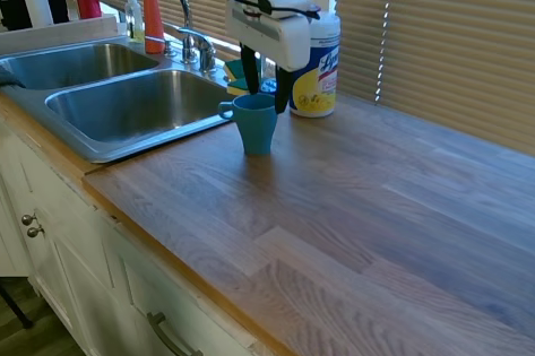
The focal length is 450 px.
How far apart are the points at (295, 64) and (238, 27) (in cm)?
16.0
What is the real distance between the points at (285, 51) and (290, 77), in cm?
6.4
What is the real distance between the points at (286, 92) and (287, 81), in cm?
1.9
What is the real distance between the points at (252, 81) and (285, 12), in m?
0.200
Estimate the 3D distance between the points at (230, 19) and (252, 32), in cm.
7.5
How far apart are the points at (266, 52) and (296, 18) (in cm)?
8.5
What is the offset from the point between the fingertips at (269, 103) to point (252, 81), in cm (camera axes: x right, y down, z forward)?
-3.0, -3.9, 0.6
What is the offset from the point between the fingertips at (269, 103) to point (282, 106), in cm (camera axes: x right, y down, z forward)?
2.2, 1.4, -4.6
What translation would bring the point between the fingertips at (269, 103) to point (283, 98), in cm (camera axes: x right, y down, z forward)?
2.3, 0.3, -5.7
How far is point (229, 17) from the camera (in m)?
0.759
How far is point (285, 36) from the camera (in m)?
0.624
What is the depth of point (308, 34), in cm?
63.8
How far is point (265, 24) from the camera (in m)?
0.674
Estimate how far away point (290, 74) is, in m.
0.702
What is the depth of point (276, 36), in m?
0.660
